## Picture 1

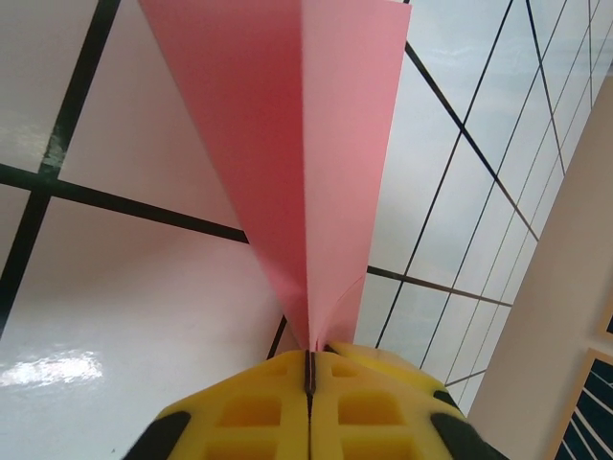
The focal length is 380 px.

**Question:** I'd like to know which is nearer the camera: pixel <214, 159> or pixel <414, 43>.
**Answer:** pixel <214, 159>

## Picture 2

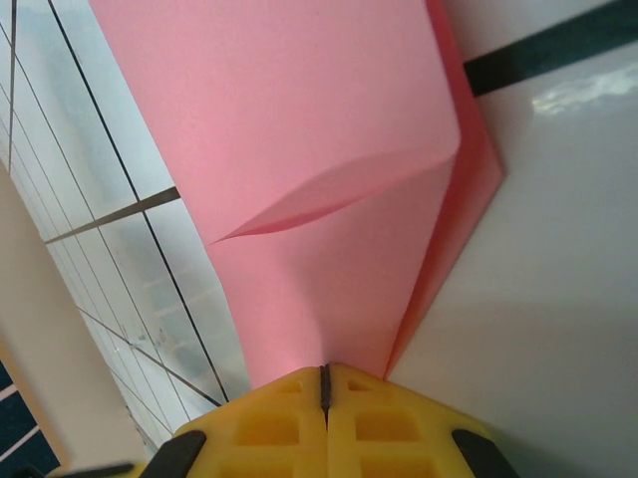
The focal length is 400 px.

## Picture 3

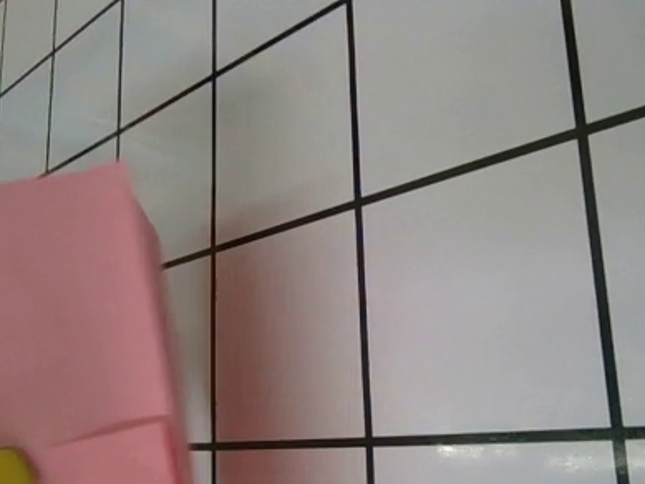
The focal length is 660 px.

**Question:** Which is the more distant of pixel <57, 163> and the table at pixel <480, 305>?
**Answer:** pixel <57, 163>

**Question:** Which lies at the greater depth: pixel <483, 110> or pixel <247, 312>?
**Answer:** pixel <247, 312>

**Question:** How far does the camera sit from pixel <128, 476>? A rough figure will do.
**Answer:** 222mm

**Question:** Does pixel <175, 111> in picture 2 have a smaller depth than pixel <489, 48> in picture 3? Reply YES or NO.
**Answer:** YES

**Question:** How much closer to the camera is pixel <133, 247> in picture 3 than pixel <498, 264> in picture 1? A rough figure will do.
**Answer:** 165mm

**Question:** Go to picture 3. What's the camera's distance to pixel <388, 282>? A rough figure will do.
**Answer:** 263mm

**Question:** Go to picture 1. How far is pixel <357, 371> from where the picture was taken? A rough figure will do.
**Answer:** 79mm

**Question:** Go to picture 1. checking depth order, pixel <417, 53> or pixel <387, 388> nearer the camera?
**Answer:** pixel <387, 388>

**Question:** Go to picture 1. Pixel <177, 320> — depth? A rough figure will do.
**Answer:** 121mm

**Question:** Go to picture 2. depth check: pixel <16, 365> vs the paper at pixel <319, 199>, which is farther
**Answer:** pixel <16, 365>

